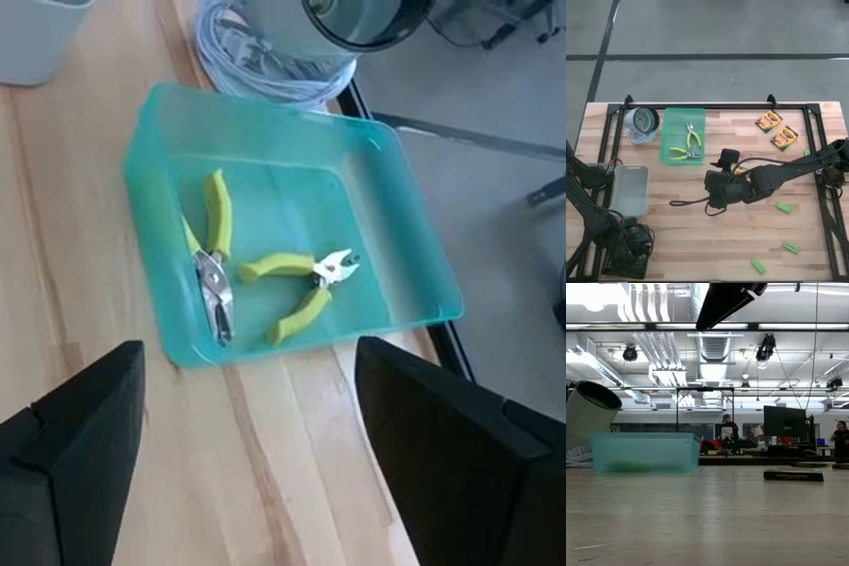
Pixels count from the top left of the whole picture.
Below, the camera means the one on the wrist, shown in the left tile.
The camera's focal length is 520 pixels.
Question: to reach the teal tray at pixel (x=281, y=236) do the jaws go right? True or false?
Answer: True.

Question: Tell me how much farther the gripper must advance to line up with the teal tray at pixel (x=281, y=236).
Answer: Approximately 32.5 centimetres.

